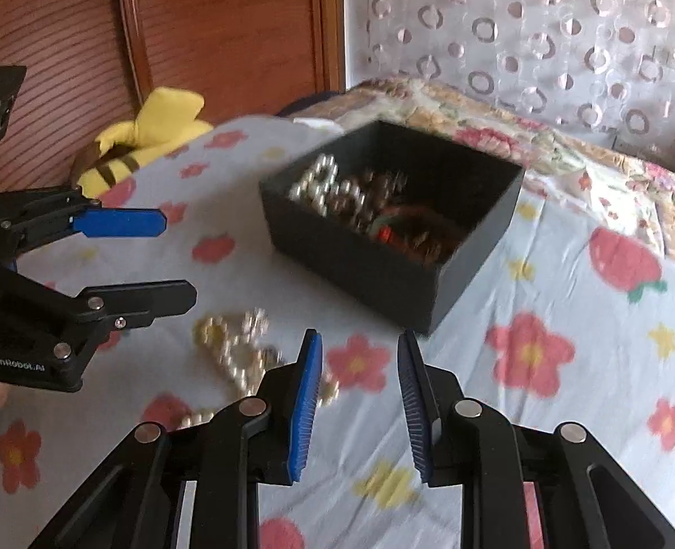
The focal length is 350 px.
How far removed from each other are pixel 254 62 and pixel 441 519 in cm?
114.8

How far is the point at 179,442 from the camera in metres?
0.071

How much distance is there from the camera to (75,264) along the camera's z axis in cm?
25.2

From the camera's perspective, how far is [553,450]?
2.46 inches

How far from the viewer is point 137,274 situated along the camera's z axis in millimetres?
238

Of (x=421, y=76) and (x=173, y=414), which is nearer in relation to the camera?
(x=173, y=414)

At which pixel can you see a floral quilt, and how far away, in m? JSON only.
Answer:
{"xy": [588, 156], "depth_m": 0.870}

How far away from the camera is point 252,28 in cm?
84.3

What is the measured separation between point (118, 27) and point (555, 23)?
1.860m

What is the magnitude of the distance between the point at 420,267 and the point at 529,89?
6.390ft

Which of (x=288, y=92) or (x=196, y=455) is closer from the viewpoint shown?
(x=196, y=455)

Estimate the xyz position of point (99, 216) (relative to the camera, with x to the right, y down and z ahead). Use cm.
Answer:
(-14.0, -3.1, 16.8)

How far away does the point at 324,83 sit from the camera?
1229 millimetres

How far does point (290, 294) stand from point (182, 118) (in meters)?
0.569

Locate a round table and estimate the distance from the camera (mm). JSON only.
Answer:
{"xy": [616, 383], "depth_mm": 149}

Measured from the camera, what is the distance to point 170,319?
8.18 inches

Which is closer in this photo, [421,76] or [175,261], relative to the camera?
[175,261]

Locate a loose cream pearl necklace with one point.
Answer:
(237, 349)

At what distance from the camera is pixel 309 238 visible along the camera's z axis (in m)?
0.202

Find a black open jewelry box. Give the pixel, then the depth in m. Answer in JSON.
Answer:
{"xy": [390, 212], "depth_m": 0.232}

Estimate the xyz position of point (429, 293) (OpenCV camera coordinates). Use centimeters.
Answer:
(4.2, 0.9, 15.7)
